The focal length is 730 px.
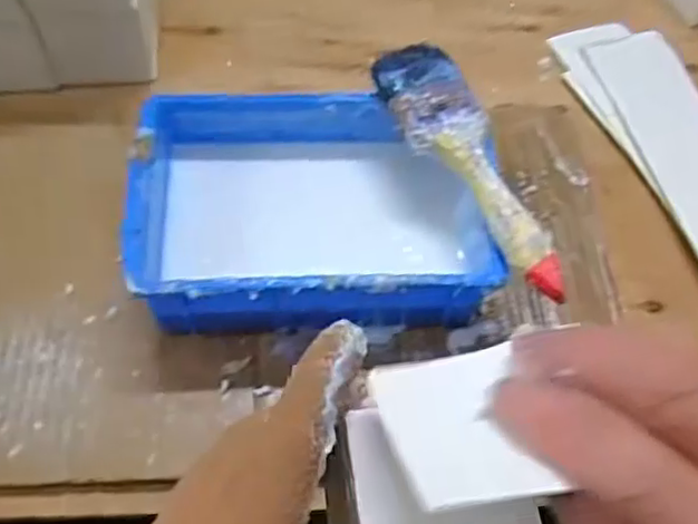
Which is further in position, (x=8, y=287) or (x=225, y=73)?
(x=225, y=73)

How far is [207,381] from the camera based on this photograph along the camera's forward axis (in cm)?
40.9

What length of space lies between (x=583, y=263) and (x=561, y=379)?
9.21 inches

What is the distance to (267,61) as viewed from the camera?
54.7cm

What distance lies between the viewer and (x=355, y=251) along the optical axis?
43.6 cm

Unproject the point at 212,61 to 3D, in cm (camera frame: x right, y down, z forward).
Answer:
(-10.2, -14.9, 54.4)

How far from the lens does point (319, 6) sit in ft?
1.925

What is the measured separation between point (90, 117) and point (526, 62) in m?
0.329

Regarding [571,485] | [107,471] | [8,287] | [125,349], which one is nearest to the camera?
[571,485]

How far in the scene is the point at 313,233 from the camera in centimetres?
43.5

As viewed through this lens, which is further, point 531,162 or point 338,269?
point 531,162

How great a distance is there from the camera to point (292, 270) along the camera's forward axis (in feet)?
1.413

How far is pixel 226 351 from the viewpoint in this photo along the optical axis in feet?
1.369

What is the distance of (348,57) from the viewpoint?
0.552m

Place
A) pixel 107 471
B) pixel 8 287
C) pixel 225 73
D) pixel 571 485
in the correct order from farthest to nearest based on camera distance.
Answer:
pixel 225 73 > pixel 8 287 > pixel 107 471 > pixel 571 485

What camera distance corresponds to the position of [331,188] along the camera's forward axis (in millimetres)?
441

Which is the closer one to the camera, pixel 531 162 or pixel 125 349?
pixel 125 349

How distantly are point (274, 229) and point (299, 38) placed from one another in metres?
0.203

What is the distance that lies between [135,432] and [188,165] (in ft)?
0.500

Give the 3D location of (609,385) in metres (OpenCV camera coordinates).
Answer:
(0.082, 0.039, 0.229)

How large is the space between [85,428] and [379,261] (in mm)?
188

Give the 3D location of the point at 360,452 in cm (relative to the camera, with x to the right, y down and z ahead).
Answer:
(0.4, 7.0, 27.0)

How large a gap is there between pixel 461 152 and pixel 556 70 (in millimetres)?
197
